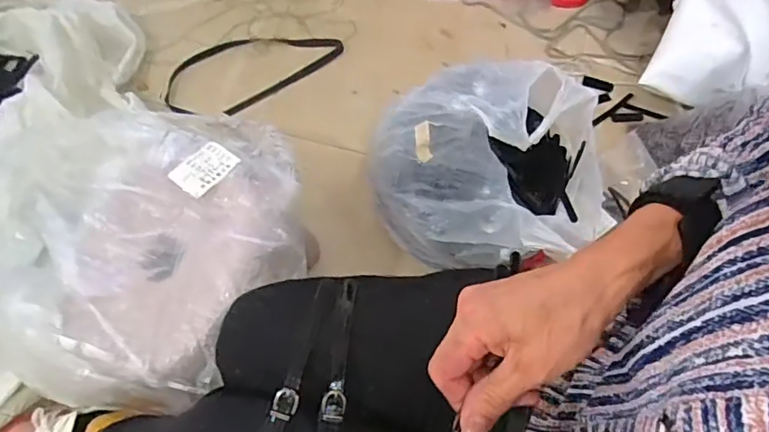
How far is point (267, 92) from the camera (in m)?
0.954
